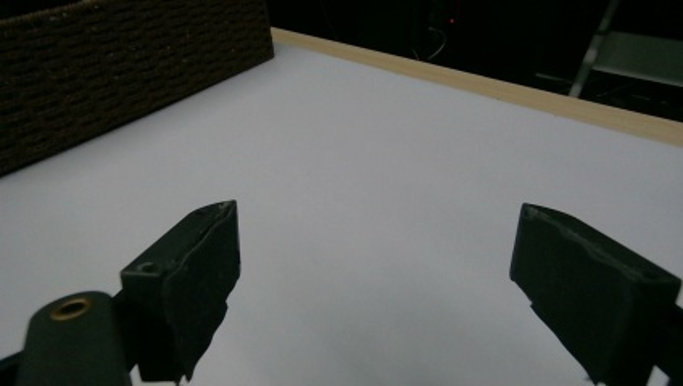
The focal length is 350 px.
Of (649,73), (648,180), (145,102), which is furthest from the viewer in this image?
(649,73)

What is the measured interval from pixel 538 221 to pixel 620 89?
6.825 feet

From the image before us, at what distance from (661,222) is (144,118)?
0.510m

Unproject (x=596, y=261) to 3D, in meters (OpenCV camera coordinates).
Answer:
(0.052, 0.014, 0.070)

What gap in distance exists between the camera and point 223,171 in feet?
1.085

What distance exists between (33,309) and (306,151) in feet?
0.785

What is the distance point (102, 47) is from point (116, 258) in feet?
0.767

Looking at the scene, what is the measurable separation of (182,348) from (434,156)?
29.3 cm

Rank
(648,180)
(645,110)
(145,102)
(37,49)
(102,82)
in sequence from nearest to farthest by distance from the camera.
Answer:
1. (648,180)
2. (37,49)
3. (102,82)
4. (145,102)
5. (645,110)

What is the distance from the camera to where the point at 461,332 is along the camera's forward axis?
206 millimetres

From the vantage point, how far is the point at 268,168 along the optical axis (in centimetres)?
33.1

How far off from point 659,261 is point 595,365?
0.751 feet

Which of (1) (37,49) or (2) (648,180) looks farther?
(1) (37,49)

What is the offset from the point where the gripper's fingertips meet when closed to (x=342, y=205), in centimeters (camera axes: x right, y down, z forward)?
(-0.7, 0.1, 17.7)

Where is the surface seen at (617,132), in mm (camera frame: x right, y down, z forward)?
(272, -60, 340)

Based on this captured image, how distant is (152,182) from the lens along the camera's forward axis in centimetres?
32.5

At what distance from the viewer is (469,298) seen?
22.1 cm

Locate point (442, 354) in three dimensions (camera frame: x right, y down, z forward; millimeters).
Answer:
(58, 91, 197)

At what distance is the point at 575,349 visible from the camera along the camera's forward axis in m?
0.075

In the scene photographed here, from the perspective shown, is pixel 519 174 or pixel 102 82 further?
pixel 102 82

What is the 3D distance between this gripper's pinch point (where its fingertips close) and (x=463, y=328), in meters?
0.135

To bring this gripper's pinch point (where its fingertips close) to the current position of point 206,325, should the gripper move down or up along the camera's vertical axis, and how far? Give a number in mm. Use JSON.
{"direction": "down", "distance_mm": 21}

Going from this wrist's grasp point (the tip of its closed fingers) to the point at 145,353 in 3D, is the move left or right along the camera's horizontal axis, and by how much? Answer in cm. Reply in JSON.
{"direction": "left", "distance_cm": 4.7}

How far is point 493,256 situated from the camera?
0.243 meters

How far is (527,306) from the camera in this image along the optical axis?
21.5cm

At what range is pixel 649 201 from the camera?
27.0cm

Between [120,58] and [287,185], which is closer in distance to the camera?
[287,185]
